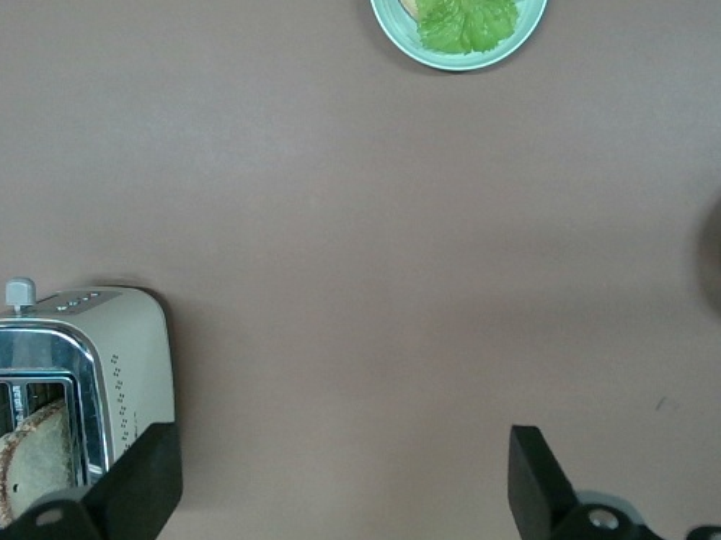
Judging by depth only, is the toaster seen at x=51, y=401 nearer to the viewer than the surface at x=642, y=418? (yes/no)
yes
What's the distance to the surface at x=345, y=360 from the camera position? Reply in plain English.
The distance between the lens and the surface at x=345, y=360 is 27.3 in.
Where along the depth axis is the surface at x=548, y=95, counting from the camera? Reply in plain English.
Looking through the camera, the surface at x=548, y=95 is about 24.7 in away.
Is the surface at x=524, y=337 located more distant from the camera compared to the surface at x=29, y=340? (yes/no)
yes
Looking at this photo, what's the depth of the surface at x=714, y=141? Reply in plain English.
The surface at x=714, y=141 is at a depth of 24.8 in.
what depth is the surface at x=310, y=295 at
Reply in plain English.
The image puts the surface at x=310, y=295 at a depth of 26.8 in.
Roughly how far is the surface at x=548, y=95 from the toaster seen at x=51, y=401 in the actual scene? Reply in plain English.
The segment joining the surface at x=548, y=95 and the toaster seen at x=51, y=401 has a length of 24.0 in.
